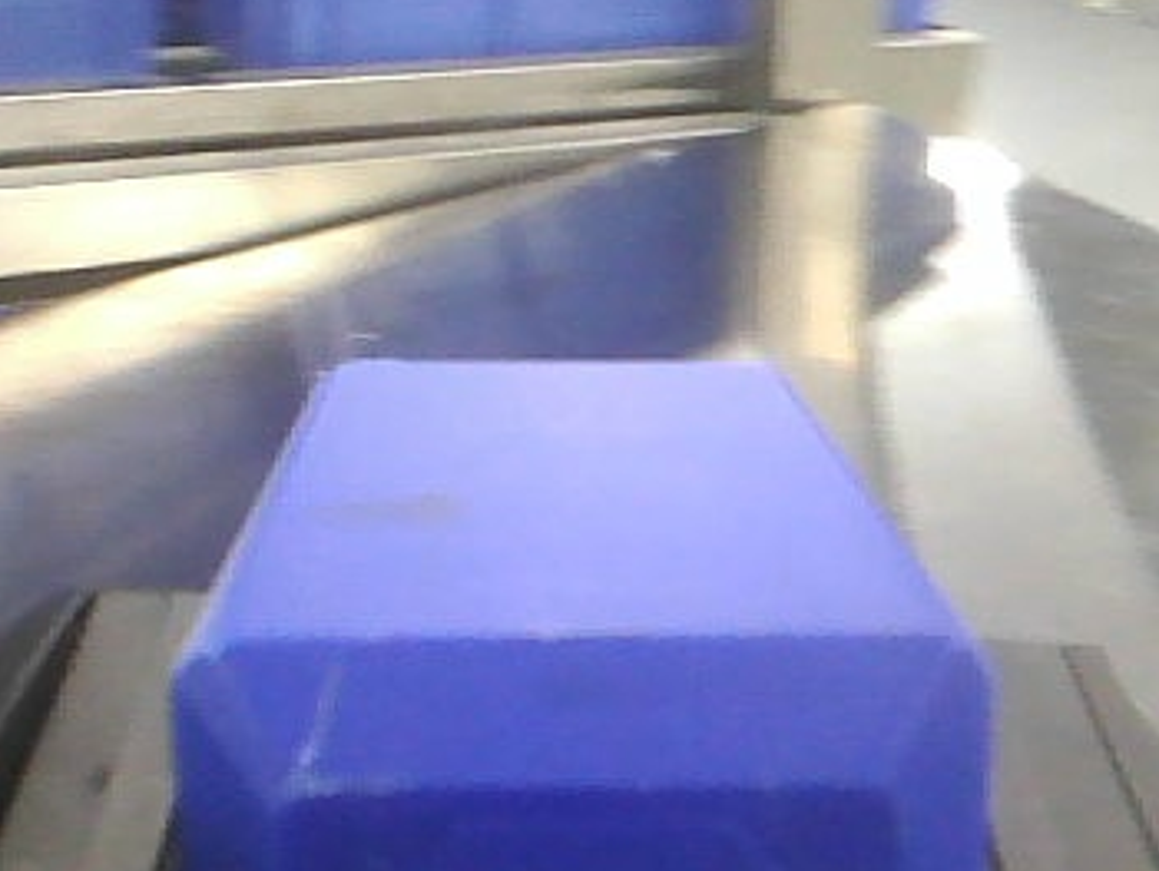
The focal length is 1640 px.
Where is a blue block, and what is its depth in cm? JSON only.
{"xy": [584, 717], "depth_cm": 8.1}
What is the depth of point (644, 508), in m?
0.105
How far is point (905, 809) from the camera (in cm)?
8.0
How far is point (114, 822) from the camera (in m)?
0.091
